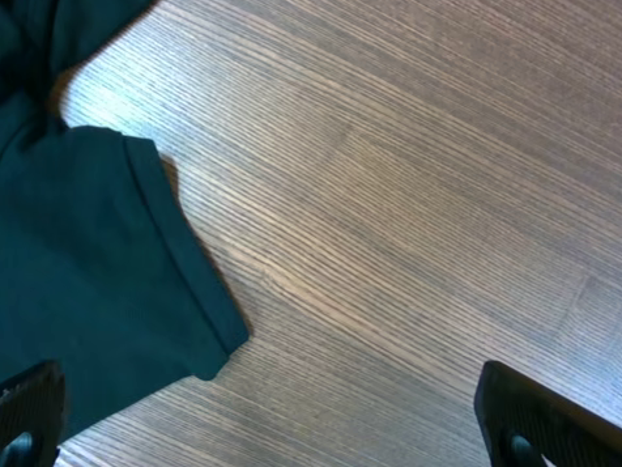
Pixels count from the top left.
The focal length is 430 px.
Q1. How far in the gripper's pointing direction does the dark garment at column 32, row 262 lie beyond the fingertips?
a: 7 cm
b: 11 cm
A1. b: 11 cm

Q2. Can you see if the dark garment at column 32, row 262 is left of the fingertips?
a: Yes
b: No
A2. a: Yes

